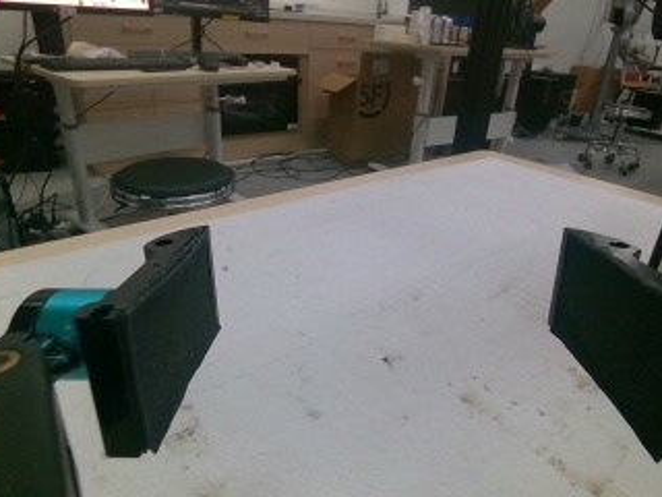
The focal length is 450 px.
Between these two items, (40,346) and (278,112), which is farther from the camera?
(278,112)

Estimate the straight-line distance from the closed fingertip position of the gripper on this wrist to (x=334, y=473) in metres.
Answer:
0.130

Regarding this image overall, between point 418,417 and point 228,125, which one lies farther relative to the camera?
point 228,125

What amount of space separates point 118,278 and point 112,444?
295mm

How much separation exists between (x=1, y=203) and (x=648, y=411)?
5.684ft

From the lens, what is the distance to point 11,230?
1456 mm

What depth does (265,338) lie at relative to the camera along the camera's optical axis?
28.5 centimetres

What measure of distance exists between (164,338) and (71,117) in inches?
70.07

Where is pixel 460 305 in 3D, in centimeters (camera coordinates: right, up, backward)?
(9.5, -4.2, -32.7)

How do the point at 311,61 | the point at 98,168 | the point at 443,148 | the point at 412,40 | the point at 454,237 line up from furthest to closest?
1. the point at 311,61
2. the point at 443,148
3. the point at 412,40
4. the point at 98,168
5. the point at 454,237

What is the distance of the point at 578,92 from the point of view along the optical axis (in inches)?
150.84

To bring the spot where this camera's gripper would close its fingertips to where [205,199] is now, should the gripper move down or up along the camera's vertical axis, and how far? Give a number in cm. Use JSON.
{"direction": "up", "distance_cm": 13.1}

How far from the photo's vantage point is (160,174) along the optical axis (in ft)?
3.943

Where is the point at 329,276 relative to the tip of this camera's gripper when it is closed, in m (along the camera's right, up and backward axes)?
(-0.014, -0.015, -0.244)

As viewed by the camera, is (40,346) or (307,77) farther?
(307,77)

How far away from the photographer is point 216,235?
16.25 inches

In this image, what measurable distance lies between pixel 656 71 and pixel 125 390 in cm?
445.2

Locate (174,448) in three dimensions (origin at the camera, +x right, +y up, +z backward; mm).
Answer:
(-73, -93, -211)

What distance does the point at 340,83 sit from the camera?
8.653 ft

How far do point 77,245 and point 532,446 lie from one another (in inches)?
14.51

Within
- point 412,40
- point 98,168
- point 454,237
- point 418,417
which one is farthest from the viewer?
point 412,40

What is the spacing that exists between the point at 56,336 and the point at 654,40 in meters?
4.470

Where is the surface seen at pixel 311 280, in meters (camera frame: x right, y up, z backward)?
(-0.015, -0.025, -0.350)

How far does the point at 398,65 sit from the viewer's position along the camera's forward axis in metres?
2.558

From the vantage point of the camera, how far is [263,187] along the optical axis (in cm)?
230.3

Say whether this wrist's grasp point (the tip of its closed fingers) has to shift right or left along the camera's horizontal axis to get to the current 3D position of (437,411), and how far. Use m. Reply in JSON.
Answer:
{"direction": "right", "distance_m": 0.044}

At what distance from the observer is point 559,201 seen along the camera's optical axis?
21.34 inches
